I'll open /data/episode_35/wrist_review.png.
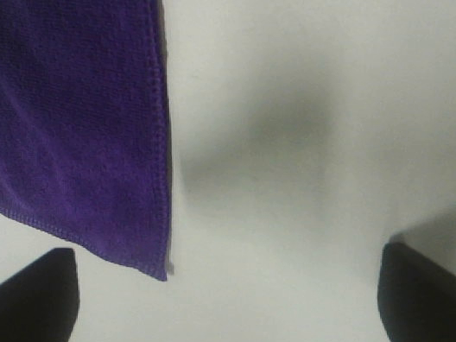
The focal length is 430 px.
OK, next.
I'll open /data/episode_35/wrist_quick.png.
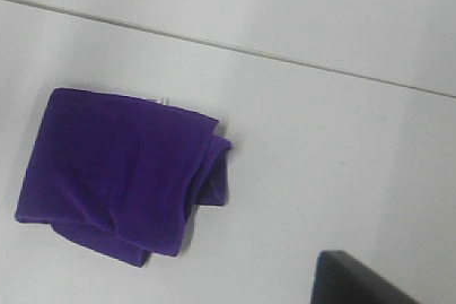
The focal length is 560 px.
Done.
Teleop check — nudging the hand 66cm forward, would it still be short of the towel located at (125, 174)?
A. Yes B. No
B.
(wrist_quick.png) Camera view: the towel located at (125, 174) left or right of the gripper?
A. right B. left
B.
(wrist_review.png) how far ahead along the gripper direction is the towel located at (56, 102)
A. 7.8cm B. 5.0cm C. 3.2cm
B.
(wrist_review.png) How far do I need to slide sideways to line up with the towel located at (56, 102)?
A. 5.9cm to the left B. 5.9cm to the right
A.
